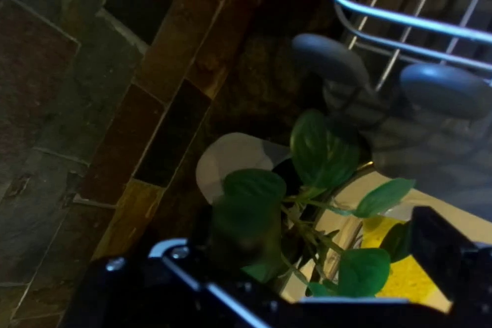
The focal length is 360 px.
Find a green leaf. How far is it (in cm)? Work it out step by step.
Location: (383, 198)
Edge pixels: (354, 214), (414, 180)
Size in the image = sqrt((414 - 354)^2 + (214 - 180)^2) = 69 px
Real size ≈ 3.6 cm
Depth = focal length * real size / size in the image = 360 * 3.6 / 69 = 18.8 cm
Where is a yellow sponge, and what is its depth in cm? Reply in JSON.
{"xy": [409, 284], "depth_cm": 30.5}
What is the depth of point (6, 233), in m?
0.240
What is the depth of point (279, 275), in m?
0.301
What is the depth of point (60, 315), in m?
0.313
